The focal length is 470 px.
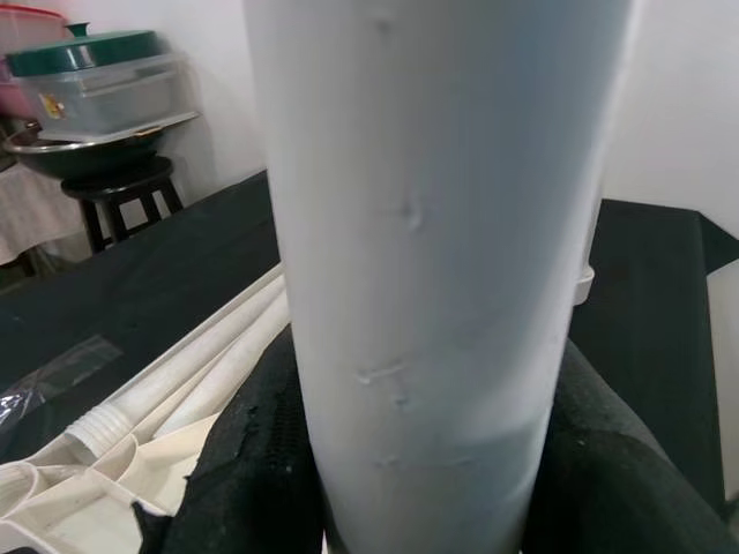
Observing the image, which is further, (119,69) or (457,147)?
(119,69)

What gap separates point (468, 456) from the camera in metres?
0.055

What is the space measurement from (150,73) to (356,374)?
1033mm

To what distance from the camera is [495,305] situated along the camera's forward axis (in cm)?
5.6

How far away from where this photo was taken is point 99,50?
2.678ft

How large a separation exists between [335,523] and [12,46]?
1208 mm

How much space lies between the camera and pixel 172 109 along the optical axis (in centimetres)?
95.5

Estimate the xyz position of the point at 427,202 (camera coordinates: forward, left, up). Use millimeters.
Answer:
(51, -6, 8)

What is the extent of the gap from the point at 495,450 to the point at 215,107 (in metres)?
1.010

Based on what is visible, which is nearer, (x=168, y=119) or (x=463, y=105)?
(x=463, y=105)

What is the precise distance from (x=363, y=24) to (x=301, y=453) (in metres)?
0.050

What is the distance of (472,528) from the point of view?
0.060 m

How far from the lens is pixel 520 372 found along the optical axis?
0.056 m

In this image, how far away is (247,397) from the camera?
0.222 ft

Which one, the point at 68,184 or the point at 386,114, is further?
the point at 68,184

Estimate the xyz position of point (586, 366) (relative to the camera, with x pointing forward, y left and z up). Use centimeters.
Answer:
(7.0, -3.2, -1.3)

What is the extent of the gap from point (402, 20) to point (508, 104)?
0.014 meters

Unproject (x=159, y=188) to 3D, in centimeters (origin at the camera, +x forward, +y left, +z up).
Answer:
(95.0, 43.6, 18.3)

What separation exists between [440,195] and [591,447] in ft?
0.118

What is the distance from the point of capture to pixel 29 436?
13.77 inches

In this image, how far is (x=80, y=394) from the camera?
39.5cm
